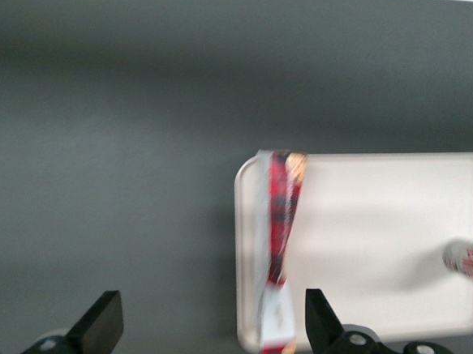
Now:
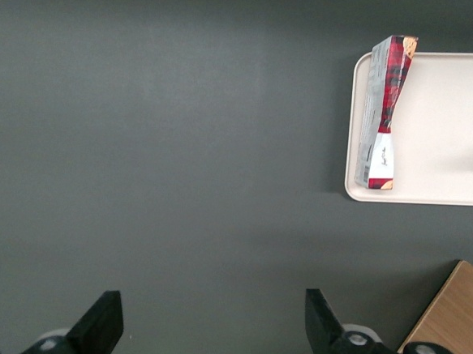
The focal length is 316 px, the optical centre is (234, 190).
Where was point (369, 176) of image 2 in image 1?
[263, 339]
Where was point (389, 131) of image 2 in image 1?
[281, 282]
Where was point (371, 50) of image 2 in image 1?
[255, 155]
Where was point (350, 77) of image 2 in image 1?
[232, 189]
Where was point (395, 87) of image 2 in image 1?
[282, 226]
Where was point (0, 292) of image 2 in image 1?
out of view
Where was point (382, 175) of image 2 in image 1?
[279, 336]
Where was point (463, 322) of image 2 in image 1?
out of view
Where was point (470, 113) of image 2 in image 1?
[383, 226]
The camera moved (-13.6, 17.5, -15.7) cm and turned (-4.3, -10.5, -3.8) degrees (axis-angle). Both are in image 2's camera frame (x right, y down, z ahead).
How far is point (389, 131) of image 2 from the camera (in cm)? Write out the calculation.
In image 1: (281, 282)
Lens distortion: small
Corrected for the turn = (281, 282) rotated by (4.3, 10.5, 3.8) degrees = (335, 265)
Parallax in y = 265 - 131 = 134 px
Pixels from centre = 265 - 190 = 75 px
Depth = (focal length * move down - pixels from centre * move ahead) / parallax = (316 * 17.5 - 75 * (-15.7)) / 134 = (5530 - (-1177.5)) / 134 = 6707.5 / 134 = 50.1 cm
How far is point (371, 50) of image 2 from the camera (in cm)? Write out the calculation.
In image 1: (255, 155)
Lens distortion: small
Corrected for the turn = (255, 155) rotated by (4.3, 10.5, 3.8) degrees = (318, 133)
Parallax in y = 133 - 50 = 83 px
Pixels from centre = 133 - 190 = -57 px
Depth = (focal length * move down - pixels from centre * move ahead) / parallax = (316 * 17.5 - (-57) * (-15.7)) / 83 = (5530 - 894.9) / 83 = 4635.1 / 83 = 55.8 cm
